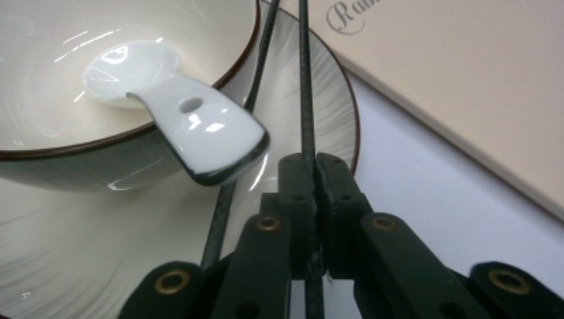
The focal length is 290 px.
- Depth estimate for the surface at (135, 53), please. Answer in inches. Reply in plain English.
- The surface at (135, 53) sits about 5.4in away.
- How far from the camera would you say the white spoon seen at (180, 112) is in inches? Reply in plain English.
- About 2.5in from the camera.
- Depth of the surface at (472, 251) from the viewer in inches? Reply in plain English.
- The depth is 5.7in.
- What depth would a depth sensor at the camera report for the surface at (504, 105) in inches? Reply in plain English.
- About 7.6in.
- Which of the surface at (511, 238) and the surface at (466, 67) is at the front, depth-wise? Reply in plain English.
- The closer one is the surface at (511, 238).
